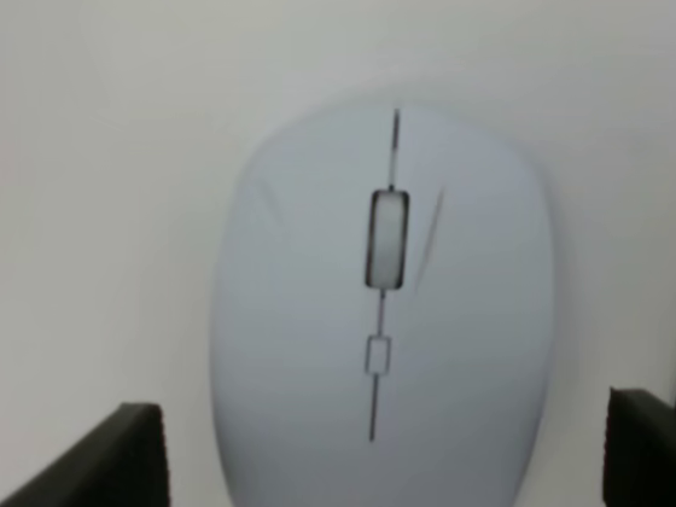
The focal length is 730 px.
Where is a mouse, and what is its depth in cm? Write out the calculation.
Position in the image: (382, 327)
Opposite edges: (211, 318), (553, 318)
Span in pixels = 553 − 211 = 342 px
Real span ≈ 6.5 cm
Distance from the camera = focal length × real span ÷ span in pixels = 730 × 6.5 ÷ 342 = 13.9 cm
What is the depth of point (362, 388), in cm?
13.8
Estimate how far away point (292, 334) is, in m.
0.14
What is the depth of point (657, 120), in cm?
14.4
